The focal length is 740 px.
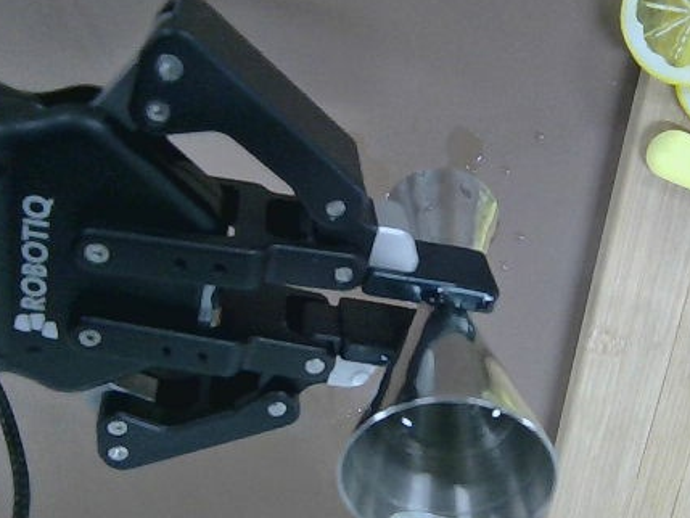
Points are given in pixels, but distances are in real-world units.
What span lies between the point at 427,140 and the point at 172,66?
0.22 m

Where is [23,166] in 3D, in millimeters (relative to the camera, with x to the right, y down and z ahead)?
(-71, -20, 169)

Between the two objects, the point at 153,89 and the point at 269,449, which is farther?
the point at 269,449

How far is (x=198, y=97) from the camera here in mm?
160

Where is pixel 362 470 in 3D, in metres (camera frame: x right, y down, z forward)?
(0.004, 0.049, 0.172)

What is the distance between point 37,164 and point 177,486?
12.22 inches

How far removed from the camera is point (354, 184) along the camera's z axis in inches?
6.90

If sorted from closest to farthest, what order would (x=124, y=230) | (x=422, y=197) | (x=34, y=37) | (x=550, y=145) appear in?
1. (x=124, y=230)
2. (x=422, y=197)
3. (x=550, y=145)
4. (x=34, y=37)

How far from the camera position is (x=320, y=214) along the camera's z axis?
0.18 m

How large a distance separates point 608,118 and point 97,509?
14.29 inches

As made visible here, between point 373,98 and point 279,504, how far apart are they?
0.774ft

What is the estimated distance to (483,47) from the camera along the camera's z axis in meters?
0.35

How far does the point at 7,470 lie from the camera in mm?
452

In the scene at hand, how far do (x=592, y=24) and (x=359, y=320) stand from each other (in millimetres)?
207

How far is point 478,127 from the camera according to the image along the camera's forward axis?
0.36 meters

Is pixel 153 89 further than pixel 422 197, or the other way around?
pixel 422 197

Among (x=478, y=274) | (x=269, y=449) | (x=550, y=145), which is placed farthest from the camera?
(x=269, y=449)

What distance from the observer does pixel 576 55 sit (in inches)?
13.52

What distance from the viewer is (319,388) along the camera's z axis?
0.41 metres

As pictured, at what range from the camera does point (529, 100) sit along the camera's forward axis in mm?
352

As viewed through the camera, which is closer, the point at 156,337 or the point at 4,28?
the point at 156,337

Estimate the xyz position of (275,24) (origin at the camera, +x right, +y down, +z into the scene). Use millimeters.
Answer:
(-33, -112, 362)

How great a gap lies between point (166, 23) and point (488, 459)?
12.1cm
